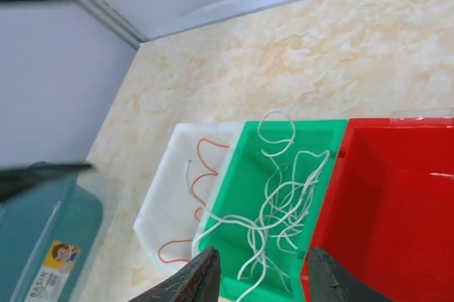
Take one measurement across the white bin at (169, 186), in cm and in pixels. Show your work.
Actual size ≈ 18.4 cm
Edges: (153, 264), (209, 123)
Size in the image = sqrt((209 - 153)^2 + (264 - 123)^2) = 152 px
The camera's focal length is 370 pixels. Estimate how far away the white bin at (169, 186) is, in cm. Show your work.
Depth = focal length * actual size / size in the image = 370 * 18.4 / 152 = 44.8 cm
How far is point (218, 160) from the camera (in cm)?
47.8
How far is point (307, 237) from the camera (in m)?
0.297
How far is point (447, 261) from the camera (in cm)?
30.4
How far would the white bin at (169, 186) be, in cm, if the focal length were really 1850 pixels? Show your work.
Depth = focal length * actual size / size in the image = 1850 * 18.4 / 152 = 223.9 cm
